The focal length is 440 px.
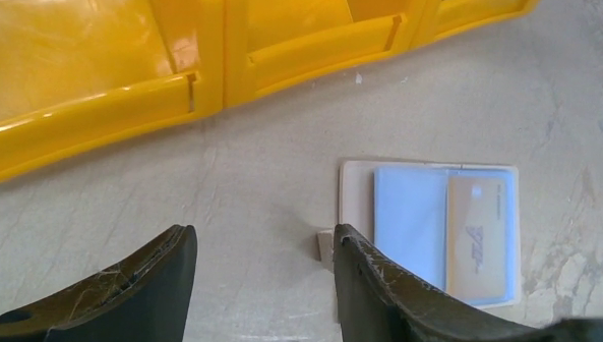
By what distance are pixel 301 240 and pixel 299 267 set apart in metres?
0.02

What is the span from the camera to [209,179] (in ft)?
0.79

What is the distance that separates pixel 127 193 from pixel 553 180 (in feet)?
1.08

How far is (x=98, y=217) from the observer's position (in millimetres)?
216

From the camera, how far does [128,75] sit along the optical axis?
22.2 cm

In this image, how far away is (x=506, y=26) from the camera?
346 millimetres

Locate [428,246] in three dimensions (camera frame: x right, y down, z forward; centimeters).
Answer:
(8.3, 5.0, 29.1)

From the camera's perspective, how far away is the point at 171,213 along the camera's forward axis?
232mm

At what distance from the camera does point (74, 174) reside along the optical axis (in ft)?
0.69

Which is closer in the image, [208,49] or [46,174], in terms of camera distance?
[208,49]

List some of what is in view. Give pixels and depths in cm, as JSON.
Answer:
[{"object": "holder", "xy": [408, 219], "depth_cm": 28.2}, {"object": "table", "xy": [255, 168], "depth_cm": 25.3}, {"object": "bin", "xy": [72, 117], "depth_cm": 16.8}]

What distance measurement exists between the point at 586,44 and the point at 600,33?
24 millimetres

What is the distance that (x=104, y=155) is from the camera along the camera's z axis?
218 mm

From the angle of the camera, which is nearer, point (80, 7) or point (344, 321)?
point (344, 321)

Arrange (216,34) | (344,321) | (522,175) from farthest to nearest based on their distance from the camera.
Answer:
(522,175), (216,34), (344,321)

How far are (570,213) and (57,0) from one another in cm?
40.3

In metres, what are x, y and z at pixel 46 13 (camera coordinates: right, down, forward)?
(-0.125, -0.077, 0.206)

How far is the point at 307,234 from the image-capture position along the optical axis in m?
0.27
